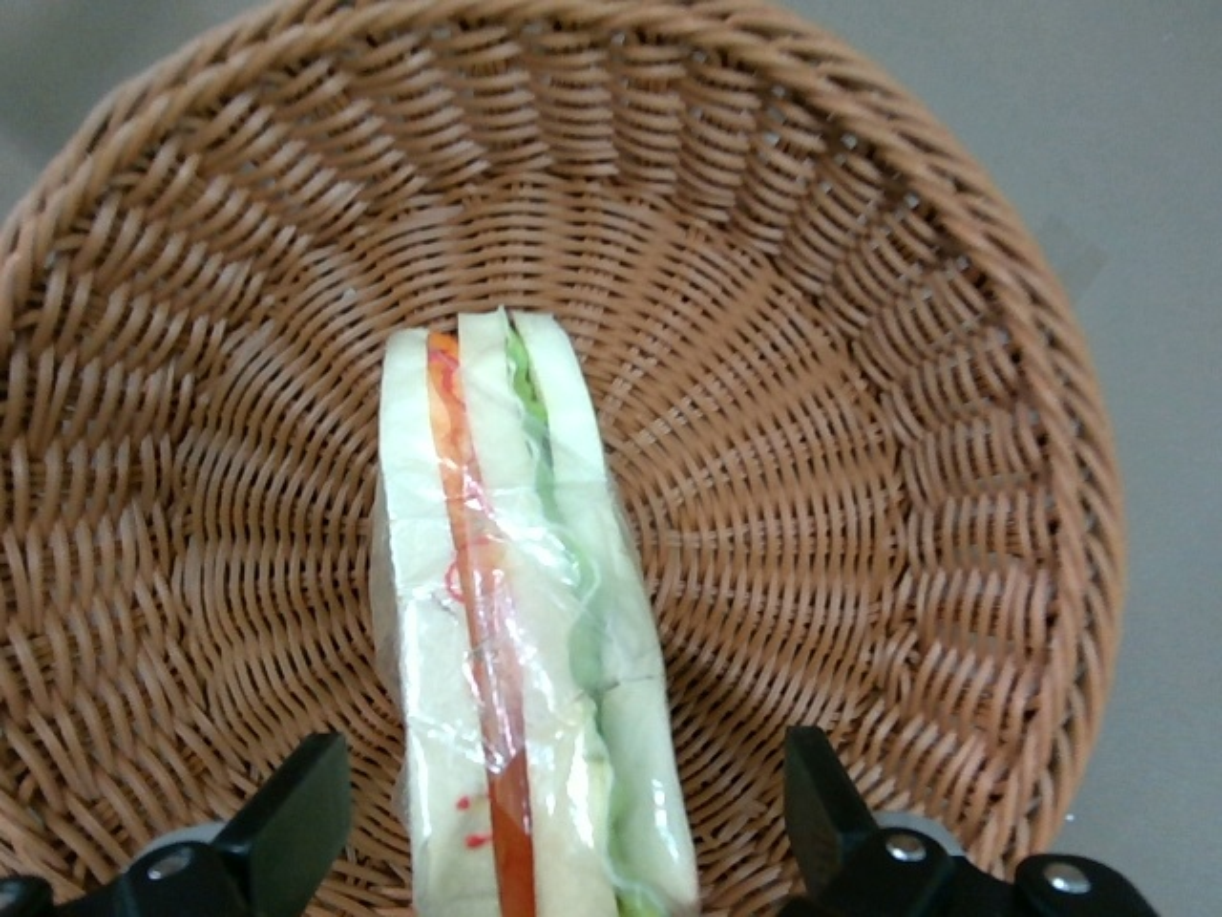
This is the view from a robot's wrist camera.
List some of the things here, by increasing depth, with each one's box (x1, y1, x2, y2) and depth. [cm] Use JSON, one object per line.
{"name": "wrapped sandwich", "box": [370, 311, 699, 917], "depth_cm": 13.8}
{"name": "brown wicker basket", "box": [0, 0, 1123, 915], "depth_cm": 21.9}

